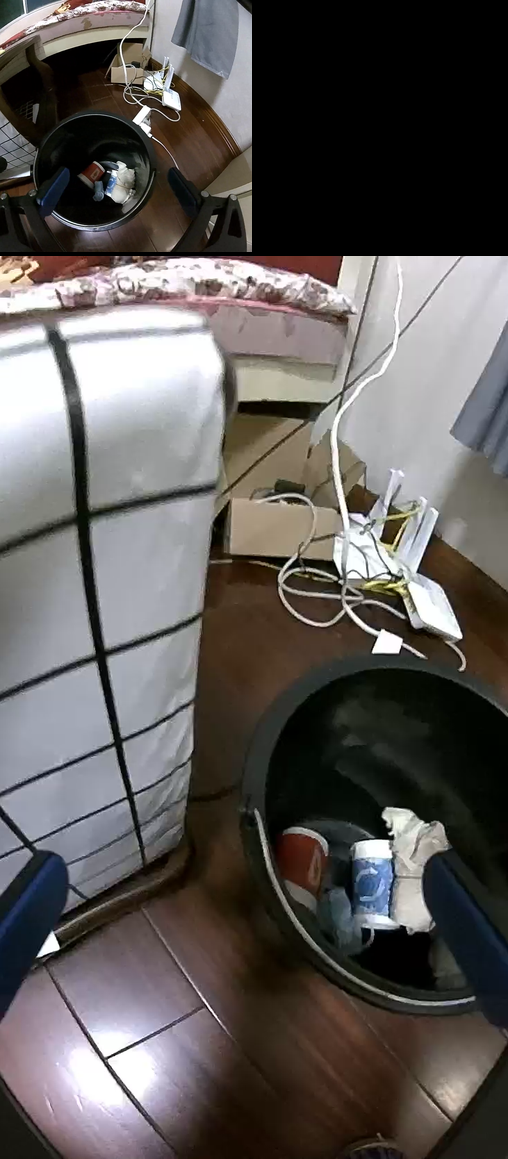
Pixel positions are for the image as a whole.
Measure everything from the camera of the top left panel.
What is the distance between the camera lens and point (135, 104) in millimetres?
618

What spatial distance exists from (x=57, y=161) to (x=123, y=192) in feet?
0.660

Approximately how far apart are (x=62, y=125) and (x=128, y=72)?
0.543m

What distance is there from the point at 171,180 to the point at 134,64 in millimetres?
860

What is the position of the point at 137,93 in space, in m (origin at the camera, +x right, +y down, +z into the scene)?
(0.064, -0.188, 0.665)

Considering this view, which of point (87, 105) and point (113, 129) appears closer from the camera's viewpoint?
point (113, 129)

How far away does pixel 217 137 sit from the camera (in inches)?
19.78

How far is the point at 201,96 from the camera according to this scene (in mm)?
576

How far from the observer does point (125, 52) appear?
76.7 centimetres

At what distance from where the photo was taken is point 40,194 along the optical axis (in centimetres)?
5.5

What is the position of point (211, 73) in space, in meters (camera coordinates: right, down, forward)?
(0.441, -0.274, 0.454)

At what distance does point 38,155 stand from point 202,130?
67.5 cm

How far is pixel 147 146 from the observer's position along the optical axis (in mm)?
211

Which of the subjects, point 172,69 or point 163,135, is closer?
point 163,135

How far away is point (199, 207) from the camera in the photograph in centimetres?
5.2

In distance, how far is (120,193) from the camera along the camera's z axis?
11.89 inches

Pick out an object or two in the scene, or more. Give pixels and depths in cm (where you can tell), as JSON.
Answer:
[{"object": "red paper cup", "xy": [93, 173], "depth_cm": 30.8}, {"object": "wooden chair", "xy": [14, 97]}, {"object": "blue-white cup", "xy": [112, 183], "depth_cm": 31.4}, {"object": "router", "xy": [172, 98], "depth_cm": 60.2}, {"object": "black round trash bin", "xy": [147, 143], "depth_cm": 21.4}, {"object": "power strip", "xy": [143, 120], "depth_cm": 48.2}]

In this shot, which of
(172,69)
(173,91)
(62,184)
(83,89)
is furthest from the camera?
(83,89)
